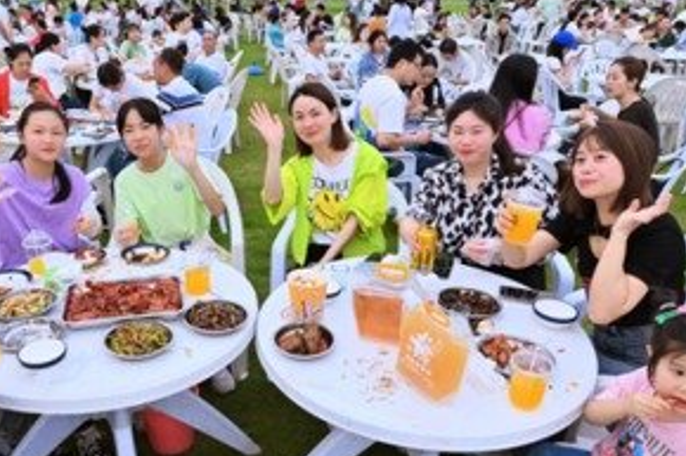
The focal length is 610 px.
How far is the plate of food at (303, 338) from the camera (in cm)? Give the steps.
Endpoints: (274, 339), (334, 341)
Actual size ≈ 24.5 cm
Size in pixels = √((334 - 274)² + (341 - 339)²) = 60 px
Distance from the camera = focal length × actual size / size in pixels = 610 × 24.5 / 60 = 249.1 cm
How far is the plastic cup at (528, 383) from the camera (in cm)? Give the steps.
Endpoints: (531, 347), (526, 412)
Actual size ≈ 22.8 cm
Size in pixels = √((531 - 526)² + (412 - 347)²) = 65 px
Distance from the camera = focal length × actual size / size in pixels = 610 × 22.8 / 65 = 214.0 cm
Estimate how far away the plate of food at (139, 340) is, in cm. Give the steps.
Endpoints: (104, 342), (173, 338)
Actual size ≈ 28.3 cm
Size in pixels = √((173 - 104)² + (342 - 338)²) = 69 px
Distance from the camera = focal length × actual size / size in pixels = 610 × 28.3 / 69 = 250.2 cm
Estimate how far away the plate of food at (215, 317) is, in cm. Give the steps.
Endpoints: (183, 317), (247, 317)
Actual size ≈ 28.0 cm
Size in pixels = 247 - 183 = 64 px
Distance from the camera = focal length × actual size / size in pixels = 610 × 28.0 / 64 = 266.9 cm
